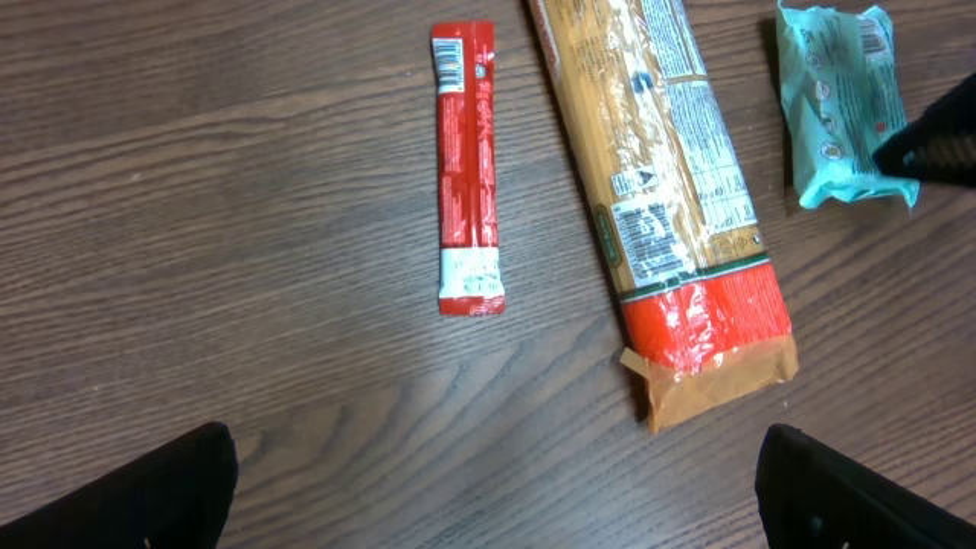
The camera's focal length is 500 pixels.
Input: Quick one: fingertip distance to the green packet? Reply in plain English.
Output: Something like 299 mm.
